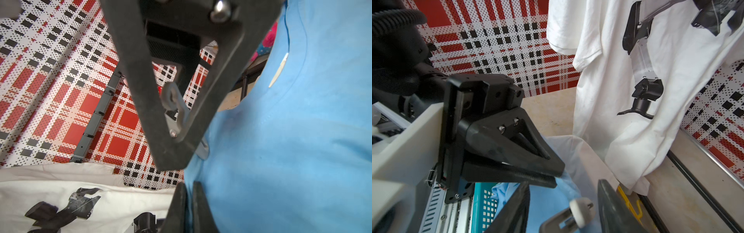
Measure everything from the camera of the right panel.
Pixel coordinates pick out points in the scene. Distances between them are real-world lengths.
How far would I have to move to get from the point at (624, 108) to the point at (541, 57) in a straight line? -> about 42.9 cm
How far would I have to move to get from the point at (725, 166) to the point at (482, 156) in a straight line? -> about 72.1 cm
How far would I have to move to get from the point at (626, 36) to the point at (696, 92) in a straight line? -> about 19.6 cm
